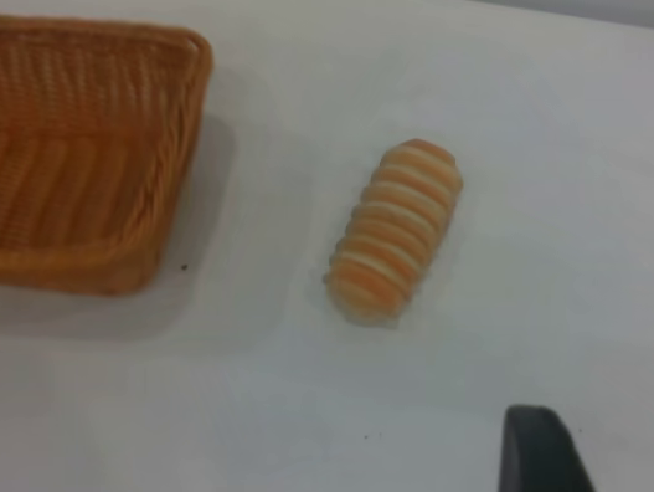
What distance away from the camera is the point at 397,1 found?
0.69m

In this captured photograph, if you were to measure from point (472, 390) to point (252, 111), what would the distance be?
291 mm

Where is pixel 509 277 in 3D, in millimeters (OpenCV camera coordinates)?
(127, 22, 525)

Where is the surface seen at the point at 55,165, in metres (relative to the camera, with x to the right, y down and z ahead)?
(-0.205, -0.060, 0.579)

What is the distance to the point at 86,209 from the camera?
558mm

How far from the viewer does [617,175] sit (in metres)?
0.57

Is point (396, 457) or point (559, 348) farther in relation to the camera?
point (559, 348)

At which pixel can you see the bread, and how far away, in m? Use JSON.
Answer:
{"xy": [396, 229], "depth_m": 0.497}

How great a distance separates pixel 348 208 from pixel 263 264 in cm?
7.8

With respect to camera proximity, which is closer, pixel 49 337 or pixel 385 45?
pixel 49 337

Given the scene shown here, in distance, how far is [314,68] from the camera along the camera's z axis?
0.65 m

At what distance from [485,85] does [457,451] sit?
0.32 meters

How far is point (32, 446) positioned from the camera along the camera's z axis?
0.47 metres

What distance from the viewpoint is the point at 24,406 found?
483 millimetres

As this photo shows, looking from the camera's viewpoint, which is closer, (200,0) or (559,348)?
(559,348)

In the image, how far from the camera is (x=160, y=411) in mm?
478

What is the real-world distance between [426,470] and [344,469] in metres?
0.05

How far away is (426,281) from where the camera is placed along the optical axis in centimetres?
52.5
